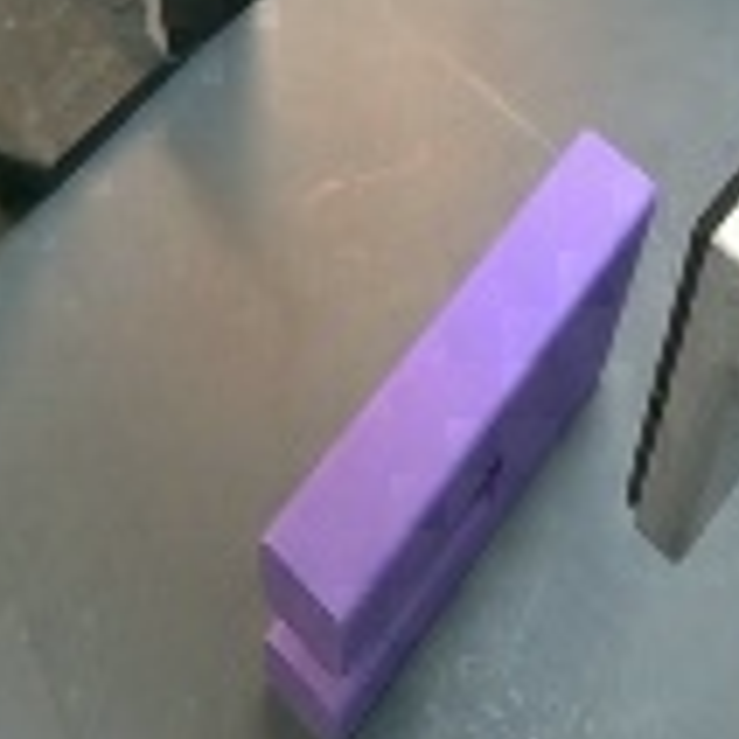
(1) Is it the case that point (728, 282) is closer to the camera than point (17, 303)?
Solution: Yes.
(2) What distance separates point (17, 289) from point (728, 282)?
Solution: 206 mm.
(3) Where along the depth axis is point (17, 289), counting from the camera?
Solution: 273 mm.
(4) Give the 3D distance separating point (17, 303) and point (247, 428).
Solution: 64 mm.
